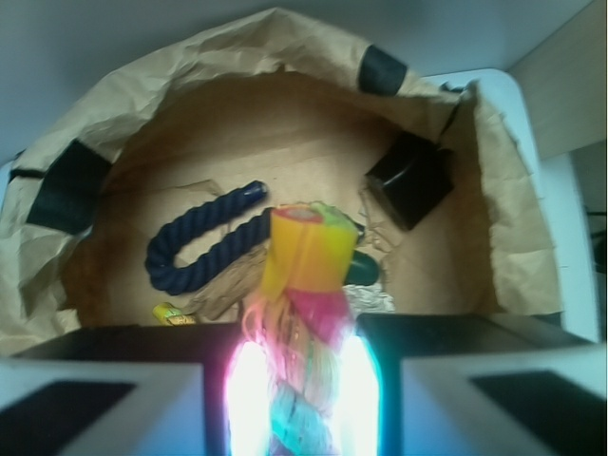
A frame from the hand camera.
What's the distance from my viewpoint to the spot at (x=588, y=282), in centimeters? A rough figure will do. Approximately 22 centimeters
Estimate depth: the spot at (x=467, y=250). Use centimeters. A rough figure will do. Approximately 21 centimeters
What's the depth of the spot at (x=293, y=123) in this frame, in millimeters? Approximately 205 millimeters
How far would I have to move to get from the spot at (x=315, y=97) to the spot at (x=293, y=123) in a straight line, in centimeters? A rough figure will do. Approximately 2 centimeters
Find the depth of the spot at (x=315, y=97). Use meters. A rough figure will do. Approximately 0.20 meters
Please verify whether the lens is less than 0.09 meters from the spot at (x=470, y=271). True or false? False
